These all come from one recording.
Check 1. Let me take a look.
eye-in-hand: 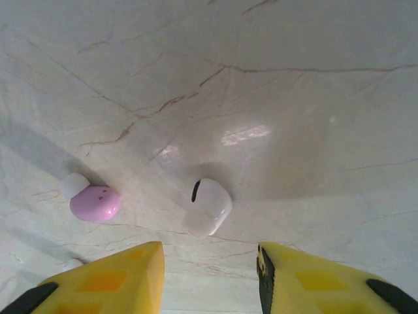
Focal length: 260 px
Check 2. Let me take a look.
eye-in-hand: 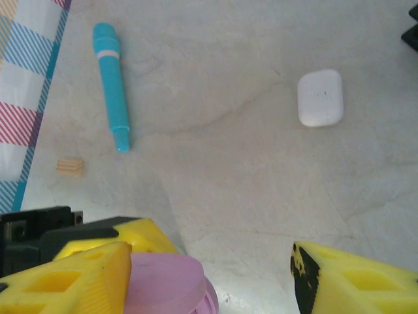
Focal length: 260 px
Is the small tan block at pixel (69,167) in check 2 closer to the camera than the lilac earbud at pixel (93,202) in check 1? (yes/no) No.
